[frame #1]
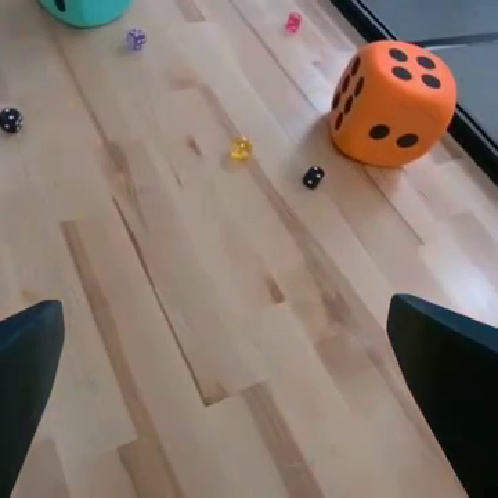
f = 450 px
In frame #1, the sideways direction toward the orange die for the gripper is right.
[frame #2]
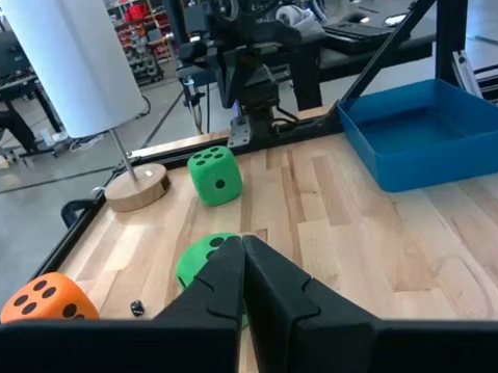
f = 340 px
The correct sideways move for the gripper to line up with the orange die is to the left.
